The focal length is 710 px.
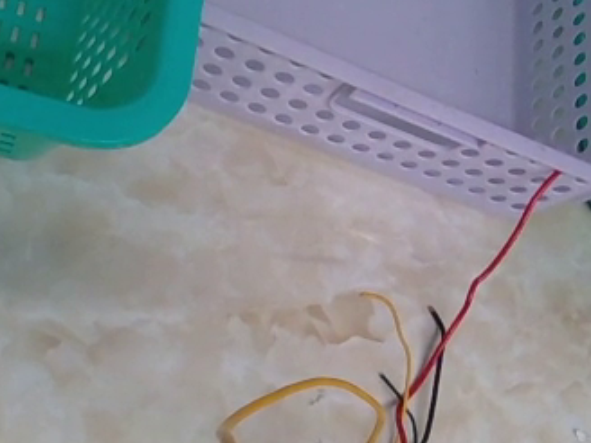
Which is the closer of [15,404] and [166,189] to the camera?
[15,404]

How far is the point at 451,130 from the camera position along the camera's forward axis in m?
0.336

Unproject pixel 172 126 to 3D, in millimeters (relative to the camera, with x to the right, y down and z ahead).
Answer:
(-62, -47, 351)

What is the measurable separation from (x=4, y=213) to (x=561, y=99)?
1.042 ft

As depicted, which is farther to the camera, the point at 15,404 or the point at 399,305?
the point at 399,305

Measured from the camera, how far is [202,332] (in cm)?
32.2

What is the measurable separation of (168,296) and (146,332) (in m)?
0.020

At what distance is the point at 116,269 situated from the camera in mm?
313

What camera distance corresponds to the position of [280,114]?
35.3 centimetres

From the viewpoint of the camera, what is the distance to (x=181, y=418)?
0.998 ft

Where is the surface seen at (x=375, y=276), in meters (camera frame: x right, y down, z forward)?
(0.041, 0.029, 0.379)

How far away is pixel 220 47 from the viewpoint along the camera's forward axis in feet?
1.008

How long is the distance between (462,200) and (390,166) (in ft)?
0.179

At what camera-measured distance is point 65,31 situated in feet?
1.096

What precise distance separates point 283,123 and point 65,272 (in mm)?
132

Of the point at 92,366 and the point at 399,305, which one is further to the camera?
the point at 399,305

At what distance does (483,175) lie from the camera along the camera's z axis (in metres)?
0.383
